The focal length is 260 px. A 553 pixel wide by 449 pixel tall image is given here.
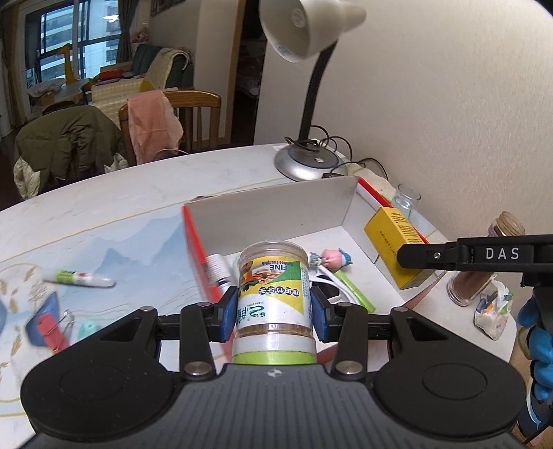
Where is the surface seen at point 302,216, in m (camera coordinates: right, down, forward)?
(0.045, -0.023, 0.408)

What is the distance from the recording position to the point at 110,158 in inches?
37.99

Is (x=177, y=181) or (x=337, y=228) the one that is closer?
(x=337, y=228)

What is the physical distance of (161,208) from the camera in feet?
1.465

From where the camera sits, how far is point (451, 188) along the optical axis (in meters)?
0.526

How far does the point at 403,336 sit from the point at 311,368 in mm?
36

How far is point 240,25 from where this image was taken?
1564 millimetres

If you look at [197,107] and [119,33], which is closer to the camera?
[197,107]

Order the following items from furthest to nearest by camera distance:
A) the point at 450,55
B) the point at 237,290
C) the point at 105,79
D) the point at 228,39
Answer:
the point at 105,79
the point at 228,39
the point at 450,55
the point at 237,290

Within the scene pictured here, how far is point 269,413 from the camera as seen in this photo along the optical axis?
45mm

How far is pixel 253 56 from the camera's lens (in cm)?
340.1

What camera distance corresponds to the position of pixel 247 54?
330.9cm

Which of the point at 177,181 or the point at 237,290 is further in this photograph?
the point at 177,181

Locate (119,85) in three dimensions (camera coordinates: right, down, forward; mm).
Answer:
(-1474, -1387, 1868)

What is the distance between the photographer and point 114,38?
2.817m

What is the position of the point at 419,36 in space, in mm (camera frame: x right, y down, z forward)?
(364, -488, 434)

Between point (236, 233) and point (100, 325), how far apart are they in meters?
0.234

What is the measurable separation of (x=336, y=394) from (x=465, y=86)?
66.0cm

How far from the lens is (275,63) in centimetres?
91.8

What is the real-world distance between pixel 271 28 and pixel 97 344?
19.27 inches

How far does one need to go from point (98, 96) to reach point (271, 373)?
8.934 feet

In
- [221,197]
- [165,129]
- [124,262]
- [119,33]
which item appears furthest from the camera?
[119,33]

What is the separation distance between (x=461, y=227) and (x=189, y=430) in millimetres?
694
